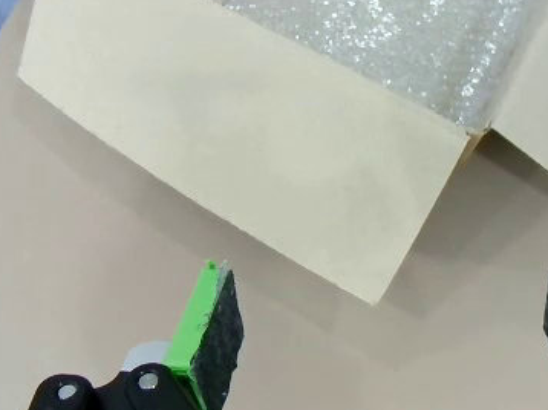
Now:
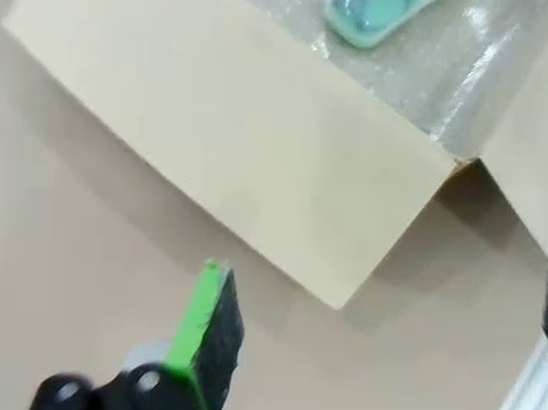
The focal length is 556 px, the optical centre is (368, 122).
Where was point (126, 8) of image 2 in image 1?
[110, 39]
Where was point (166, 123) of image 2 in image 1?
[171, 144]
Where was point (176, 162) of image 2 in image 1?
[190, 181]
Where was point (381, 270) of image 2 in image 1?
[431, 246]
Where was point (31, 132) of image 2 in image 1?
[71, 169]
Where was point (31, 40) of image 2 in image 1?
[44, 87]
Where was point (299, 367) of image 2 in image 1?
[355, 358]
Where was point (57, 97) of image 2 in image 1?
[87, 129]
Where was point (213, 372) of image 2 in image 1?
on the gripper
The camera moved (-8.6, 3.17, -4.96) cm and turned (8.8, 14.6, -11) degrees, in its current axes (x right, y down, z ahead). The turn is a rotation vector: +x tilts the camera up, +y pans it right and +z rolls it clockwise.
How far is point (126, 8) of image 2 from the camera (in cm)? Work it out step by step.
Match in image 1: (110, 39)
Lens distortion: too large to triangulate
Depth by eye ≈ 36.1 cm
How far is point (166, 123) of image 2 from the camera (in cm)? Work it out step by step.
Match in image 1: (171, 144)
Lens distortion: too large to triangulate
Depth by eye ≈ 35.8 cm
